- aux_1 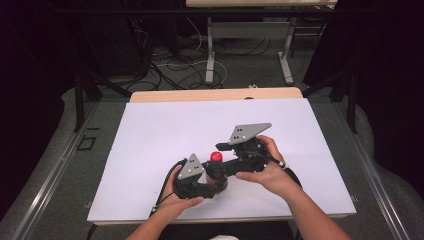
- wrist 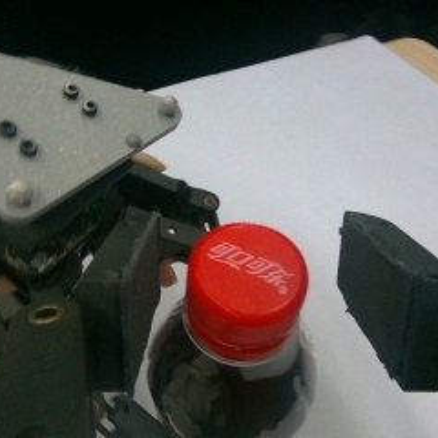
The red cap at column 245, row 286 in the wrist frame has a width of 3 centimeters.
